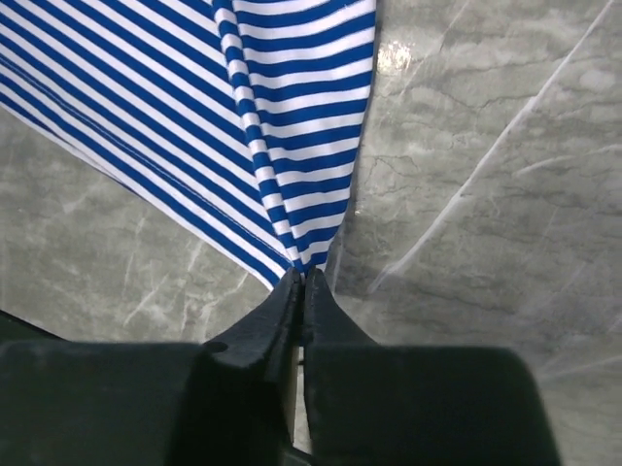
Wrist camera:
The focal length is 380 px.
[request] Estimate how far from the lens the point at (x=372, y=59) is.
[A] 5.9 inches [B] 11.4 inches [C] 42.4 inches [D] 22.0 inches
[reply] A
[request] Depth of the point at (x=434, y=221) from the viewer?
[A] 0.7 inches [B] 3.0 inches [C] 6.2 inches [D] 1.4 inches
[reply] C
[request] closer to camera: the point at (x=181, y=431) or the point at (x=83, y=219)?
[A] the point at (x=181, y=431) [B] the point at (x=83, y=219)
[reply] A
[request] depth of the point at (x=387, y=313)
[A] 19.1 inches [B] 11.4 inches [C] 4.1 inches [D] 6.8 inches
[reply] D
[request] From where this photo was taken, how far away is the point at (x=372, y=100)?
[A] 11.5 inches [B] 3.2 inches [C] 6.1 inches
[reply] C
[request] Estimate the distance from the camera to the point at (x=467, y=126).
[A] 11.2 inches [B] 5.7 inches
[reply] B
